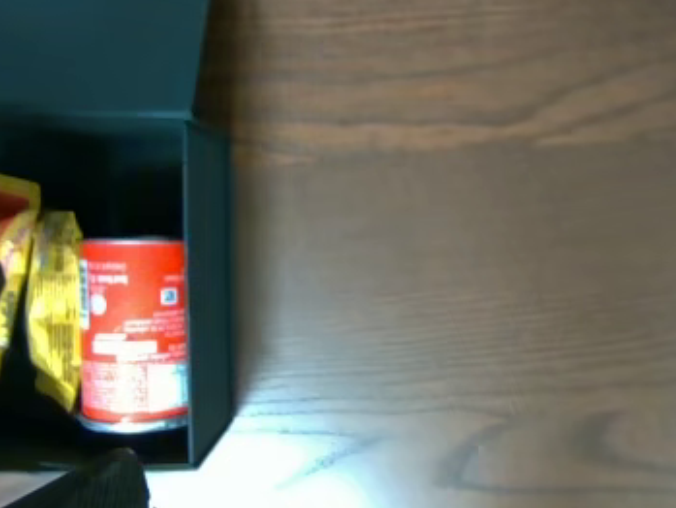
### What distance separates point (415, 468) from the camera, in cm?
41.1

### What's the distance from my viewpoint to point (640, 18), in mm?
382

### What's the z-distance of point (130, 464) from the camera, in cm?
9.7

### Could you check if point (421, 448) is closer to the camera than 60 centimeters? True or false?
true

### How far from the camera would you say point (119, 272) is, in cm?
34.6

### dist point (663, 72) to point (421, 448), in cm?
29.4

